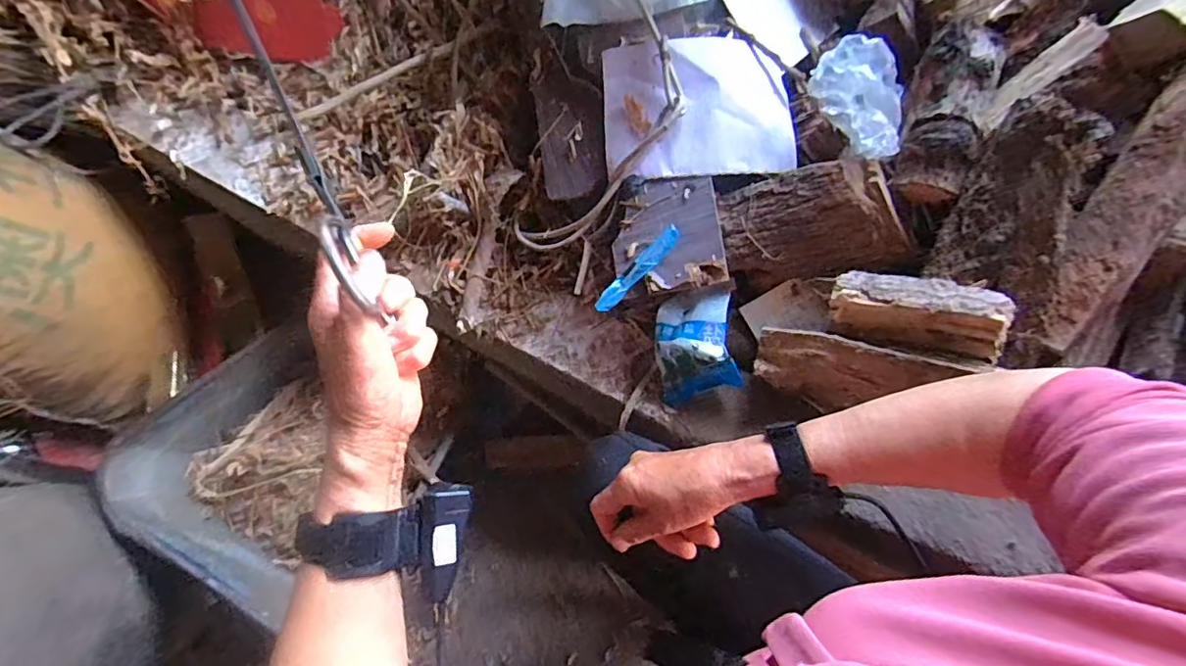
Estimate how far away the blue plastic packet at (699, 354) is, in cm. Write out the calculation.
Edge pixels: (688, 292), (704, 394)
True size ≈ 12.1 cm
Apparent size = √((704 - 688)² + (394 - 292)²) = 103 px
Focal length ≈ 560 px
Distance = focal length × true size / apparent size = 560 × 12.1 / 103 = 65.8 cm
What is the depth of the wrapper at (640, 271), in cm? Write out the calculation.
Edge pixels: (596, 310), (678, 229)
True size ≈ 12.6 cm
Apparent size = √((678 - 596)² + (310 - 229)²) = 115 px
Distance = focal length × true size / apparent size = 560 × 12.6 / 115 = 61.4 cm
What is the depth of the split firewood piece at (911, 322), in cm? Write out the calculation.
Edge pixels: (829, 296), (1009, 329)
True size ≈ 17.1 cm
Apparent size = √((1009 - 829)² + (329 - 296)²) = 183 px
Distance = focal length × true size / apparent size = 560 × 17.1 / 183 = 52.3 cm
